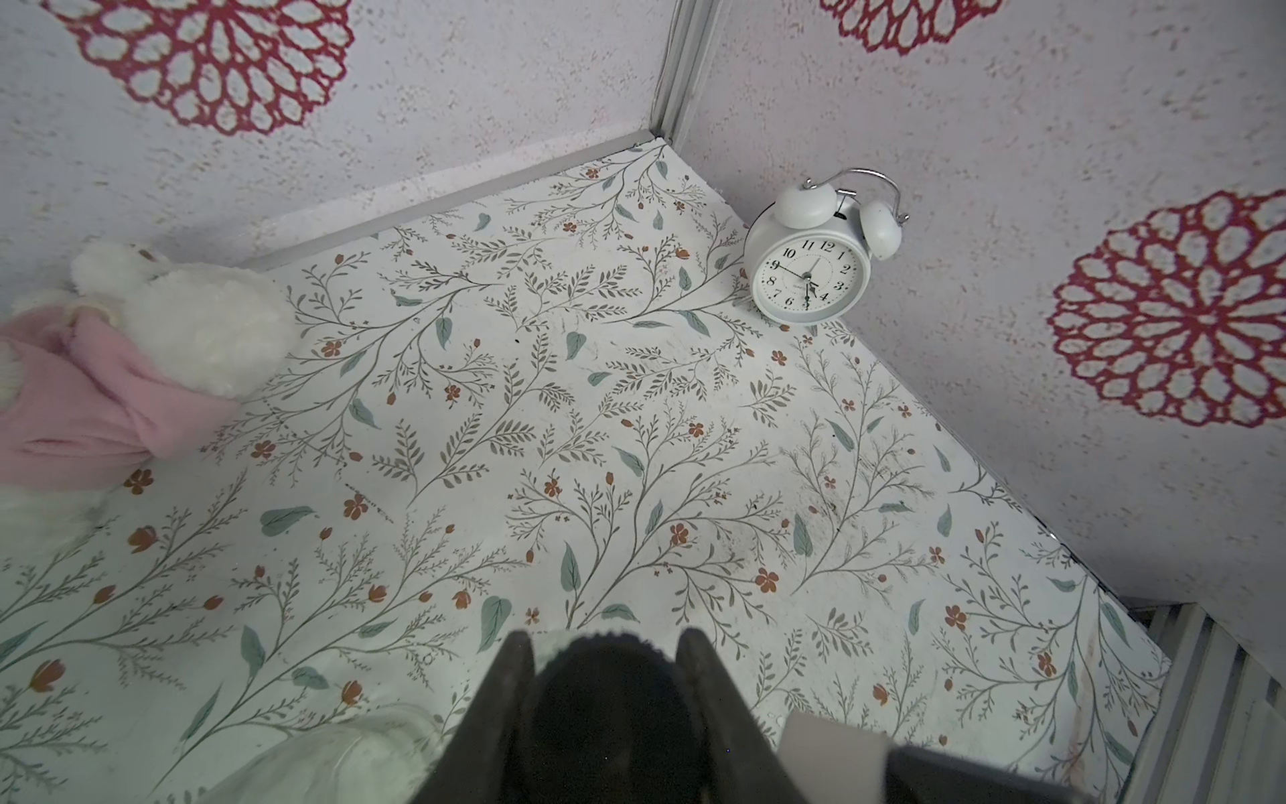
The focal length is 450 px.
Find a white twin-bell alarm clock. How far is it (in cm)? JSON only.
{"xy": [814, 241], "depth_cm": 39.5}
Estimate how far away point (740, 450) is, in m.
0.39
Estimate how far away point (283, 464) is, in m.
0.32
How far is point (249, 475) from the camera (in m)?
0.31
